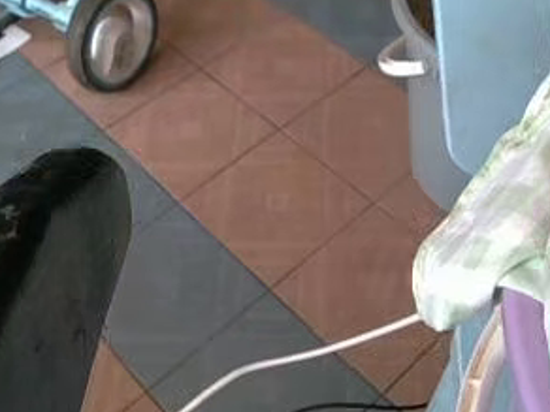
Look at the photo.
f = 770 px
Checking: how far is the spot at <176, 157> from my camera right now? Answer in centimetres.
About 108.7 cm
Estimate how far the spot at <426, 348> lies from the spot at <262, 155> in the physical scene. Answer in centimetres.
About 35.1 cm
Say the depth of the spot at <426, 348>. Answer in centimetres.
About 90.7 cm
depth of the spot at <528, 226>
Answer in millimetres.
About 280 mm
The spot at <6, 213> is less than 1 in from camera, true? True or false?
False
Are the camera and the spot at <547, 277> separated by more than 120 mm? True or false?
True
